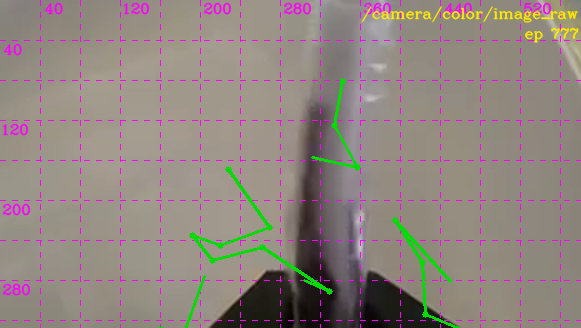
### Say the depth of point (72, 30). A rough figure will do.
137 millimetres

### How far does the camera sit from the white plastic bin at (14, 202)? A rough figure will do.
144 millimetres

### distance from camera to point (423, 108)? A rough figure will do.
149 millimetres

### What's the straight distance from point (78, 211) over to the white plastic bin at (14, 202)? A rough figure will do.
14 millimetres

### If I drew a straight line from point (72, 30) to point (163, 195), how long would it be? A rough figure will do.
46 millimetres

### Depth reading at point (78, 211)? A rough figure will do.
150 millimetres

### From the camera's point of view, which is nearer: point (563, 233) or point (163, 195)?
point (563, 233)

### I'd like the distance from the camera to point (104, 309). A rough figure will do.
148 millimetres

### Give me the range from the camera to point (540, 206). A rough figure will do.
137 millimetres

